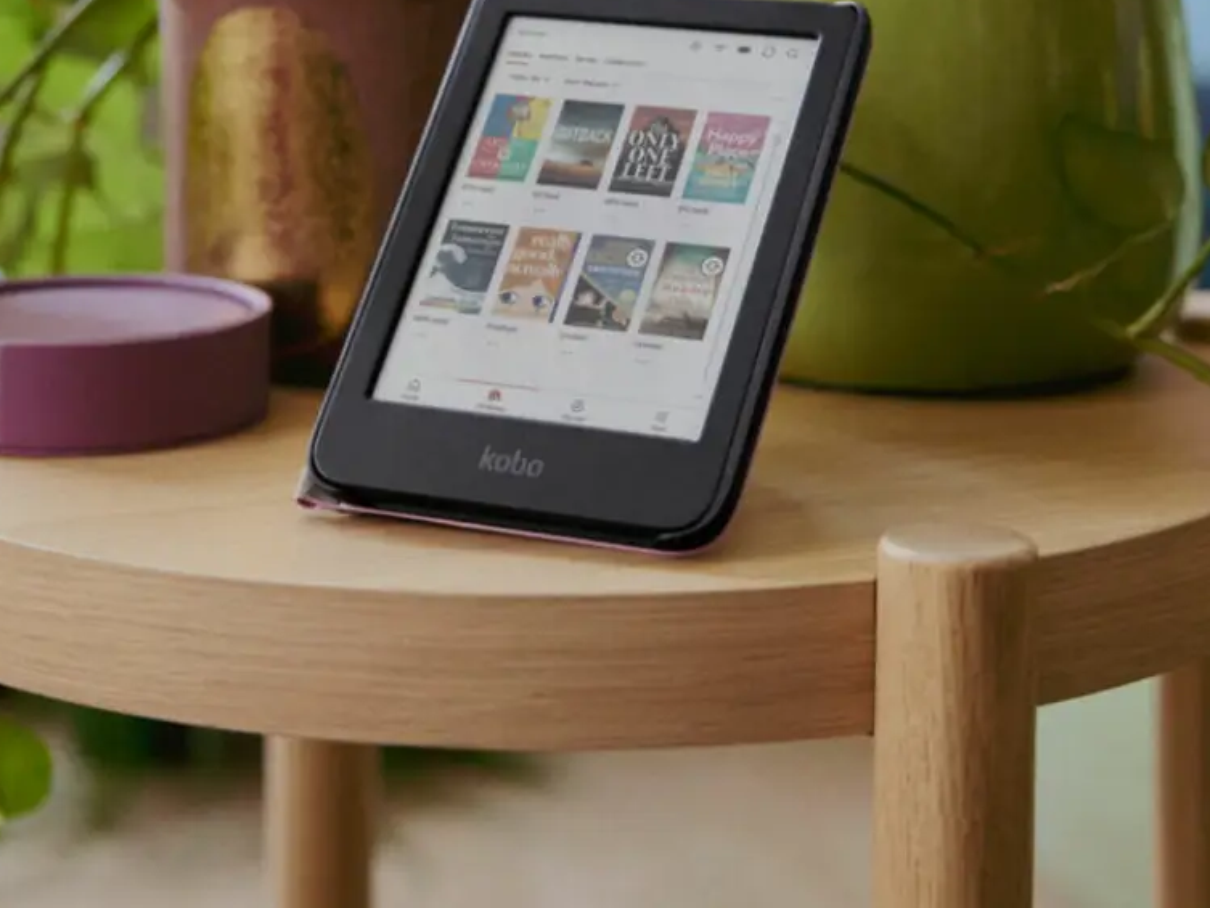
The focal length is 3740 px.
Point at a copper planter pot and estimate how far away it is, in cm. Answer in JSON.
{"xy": [298, 140], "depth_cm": 118.7}
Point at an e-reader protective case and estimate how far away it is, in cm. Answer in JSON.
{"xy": [555, 282], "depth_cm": 107.7}
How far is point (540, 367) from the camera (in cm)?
105.7
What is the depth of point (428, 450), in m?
1.044
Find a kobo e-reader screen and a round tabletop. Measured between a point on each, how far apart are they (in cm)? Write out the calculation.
Kobo e-reader screen: pixel (601, 225), depth ≈ 108.3 cm
Round tabletop: pixel (539, 609), depth ≈ 96.8 cm
Offset in the image plane ≈ 10.1 cm
Depth offset = 108.3 - 96.8 = 11.5 cm
Distance = √(offset in the image plane² + depth offset²) = √(10.1² + 11.5²) = 15.3 cm
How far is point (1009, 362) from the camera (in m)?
1.177
